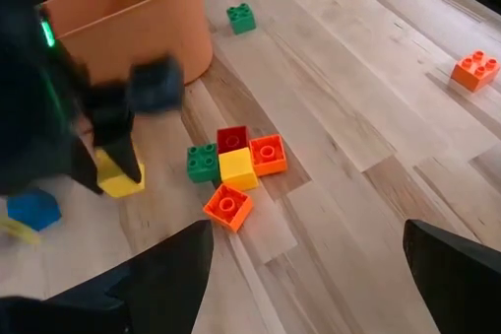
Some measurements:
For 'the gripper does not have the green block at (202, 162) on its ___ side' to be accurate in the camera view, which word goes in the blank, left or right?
right
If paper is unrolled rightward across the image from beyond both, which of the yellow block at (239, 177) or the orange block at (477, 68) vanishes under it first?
the yellow block
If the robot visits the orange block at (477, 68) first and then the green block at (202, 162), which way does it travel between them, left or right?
left
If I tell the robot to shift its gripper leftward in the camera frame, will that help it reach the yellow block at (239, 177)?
yes
